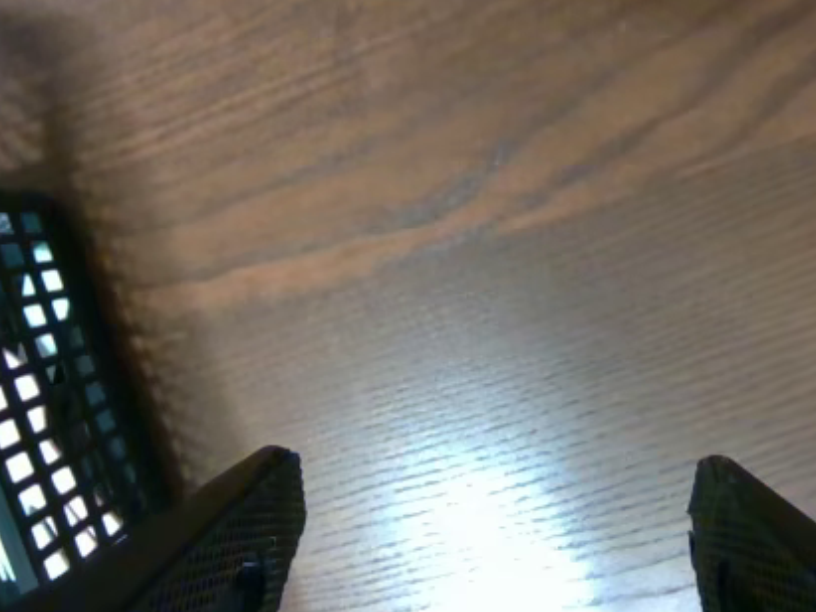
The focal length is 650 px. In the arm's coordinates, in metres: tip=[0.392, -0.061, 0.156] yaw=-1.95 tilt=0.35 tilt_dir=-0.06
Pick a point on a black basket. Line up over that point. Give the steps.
Black basket: pixel (6, 446)
Where the gripper would land: (541, 314)
Gap right in the image ≈ -0.175 m
Gap up in the image ≈ -0.037 m
Image right, in the arm's axes = (cos(yaw), sin(yaw)) = (cos(-1.95), sin(-1.95)) = (-0.370, -0.929)
Image up, in the arm's axes = (-sin(yaw), cos(yaw)) = (0.929, -0.370)
Move = gap right × image right + gap up × image up = -0.175 × (-0.370, -0.929) + (-0.037) × (0.929, -0.370) = (0.030, 0.176) m
New position = tip + move = (0.392, -0.061) + (0.030, 0.176) = (0.422, 0.115) m
Distance to move = √(0.030² + 0.176²) = 0.179 m
Lined up before the move (within 0.02 m)? 0.179 ≥ 0.02, so no
